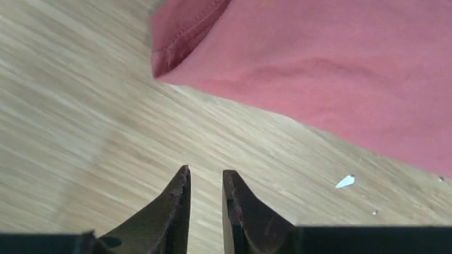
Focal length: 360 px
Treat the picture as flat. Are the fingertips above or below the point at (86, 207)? The fingertips appear above the point at (86, 207) in the picture.
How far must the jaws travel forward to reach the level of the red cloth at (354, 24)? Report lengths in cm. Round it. 7 cm or so.
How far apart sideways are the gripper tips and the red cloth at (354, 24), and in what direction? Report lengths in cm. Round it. 7 cm right, approximately.
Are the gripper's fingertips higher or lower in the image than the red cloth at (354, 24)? In the image, the gripper's fingertips appear lower than the red cloth at (354, 24).
